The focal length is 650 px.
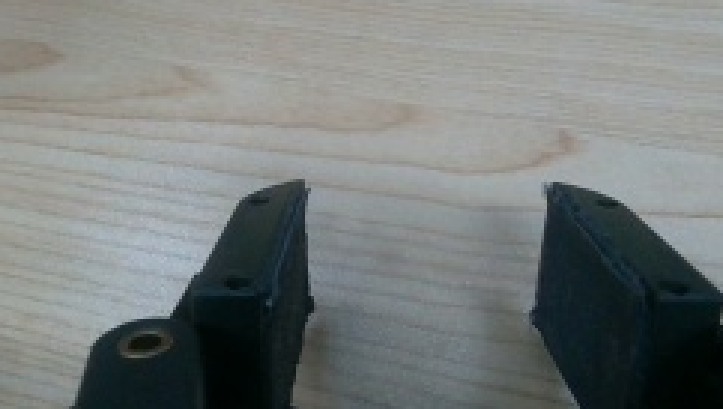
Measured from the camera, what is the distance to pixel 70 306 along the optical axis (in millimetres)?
117

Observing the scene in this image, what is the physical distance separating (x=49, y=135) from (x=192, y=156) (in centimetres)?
3.2

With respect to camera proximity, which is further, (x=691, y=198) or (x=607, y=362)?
(x=691, y=198)

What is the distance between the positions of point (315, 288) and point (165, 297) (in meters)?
0.03

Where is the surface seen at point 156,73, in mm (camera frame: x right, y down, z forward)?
(-46, -30, 147)

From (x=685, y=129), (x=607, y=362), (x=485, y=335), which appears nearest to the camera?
(x=607, y=362)

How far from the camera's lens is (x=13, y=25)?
156 mm

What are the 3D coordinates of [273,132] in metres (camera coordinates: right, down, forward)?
(-0.019, -0.015, 0.138)

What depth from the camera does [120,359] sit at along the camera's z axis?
6.5 cm

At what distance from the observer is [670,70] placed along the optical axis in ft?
0.48

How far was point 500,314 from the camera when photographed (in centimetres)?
11.5

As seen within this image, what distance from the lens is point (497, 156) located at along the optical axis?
0.13 meters

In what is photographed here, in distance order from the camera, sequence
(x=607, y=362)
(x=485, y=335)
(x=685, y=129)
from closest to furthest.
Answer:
(x=607, y=362), (x=485, y=335), (x=685, y=129)

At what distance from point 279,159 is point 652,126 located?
0.260 feet

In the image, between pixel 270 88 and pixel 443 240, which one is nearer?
pixel 443 240

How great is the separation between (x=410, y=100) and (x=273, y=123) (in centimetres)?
3.0

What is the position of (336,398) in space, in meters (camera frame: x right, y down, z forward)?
(-0.004, 0.032, 0.108)

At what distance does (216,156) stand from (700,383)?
3.83 inches

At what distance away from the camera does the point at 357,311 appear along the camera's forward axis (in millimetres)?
116

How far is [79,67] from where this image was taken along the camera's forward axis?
0.488 feet

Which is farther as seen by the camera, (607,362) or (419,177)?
(419,177)

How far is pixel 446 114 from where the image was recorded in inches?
5.52
